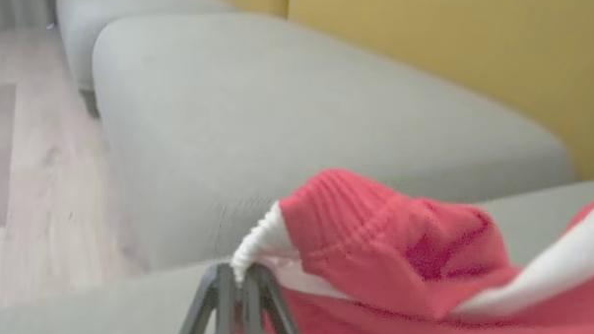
Q: From this vantage point, how far off is the spot at (x=91, y=329), in inches?
A: 10.4 in
Q: Does the gap between the lens and the spot at (x=504, y=163) exceed 20 in?
A: yes
Q: Find the distance between the spot at (x=9, y=0) and the camera. Use inches.
A: 117.2 in
Q: How much extra depth does the spot at (x=114, y=48) have over the spot at (x=154, y=191), in inches?
A: 19.0 in
Q: What depth would a depth sensor at the camera report for the spot at (x=464, y=143), in inches?
A: 25.8 in
Q: Measure the straight-line distance from the spot at (x=464, y=143) to the spot at (x=114, y=48). Use inches.
A: 32.3 in
Q: Can you estimate how far the spot at (x=30, y=6) is from the spot at (x=91, y=329), in inches?
A: 133.4 in
Q: How far back from the lens is the spot at (x=30, y=6), in inches?
A: 119.8 in
